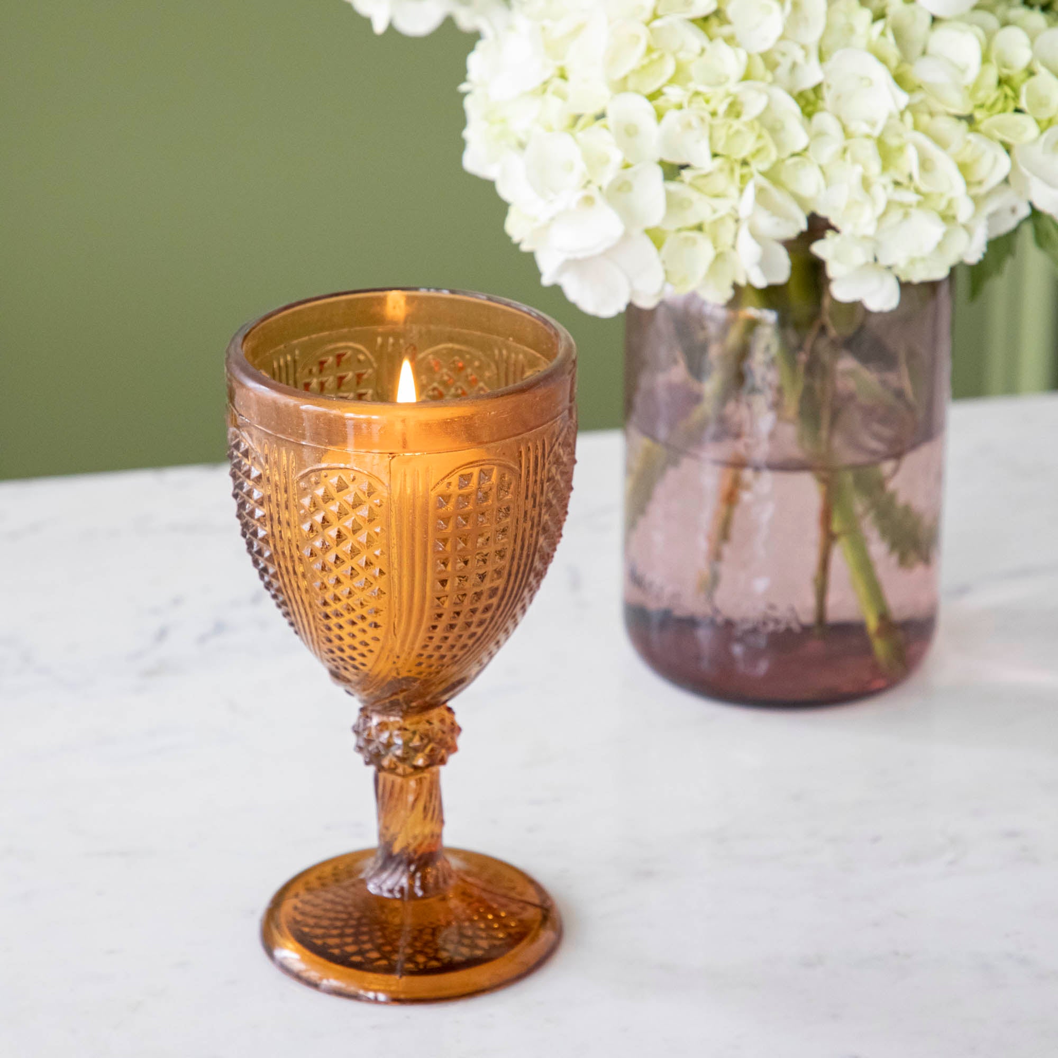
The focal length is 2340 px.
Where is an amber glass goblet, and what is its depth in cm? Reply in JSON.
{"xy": [402, 596], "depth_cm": 54.7}
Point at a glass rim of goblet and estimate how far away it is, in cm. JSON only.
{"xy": [409, 407], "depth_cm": 53.2}
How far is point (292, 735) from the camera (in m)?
0.71
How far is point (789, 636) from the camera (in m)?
0.72
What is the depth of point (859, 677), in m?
0.73
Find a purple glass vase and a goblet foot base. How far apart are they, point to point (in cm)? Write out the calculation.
Purple glass vase: at (786, 488), depth ≈ 71.1 cm
Goblet foot base: at (409, 931), depth ≈ 60.1 cm
Offset in the image plane ≈ 15.9 cm
Depth offset = 71.1 - 60.1 = 11.0 cm
Total distance = √(offset in the image plane² + depth offset²) = √(15.9² + 11.0²) = 19.3 cm
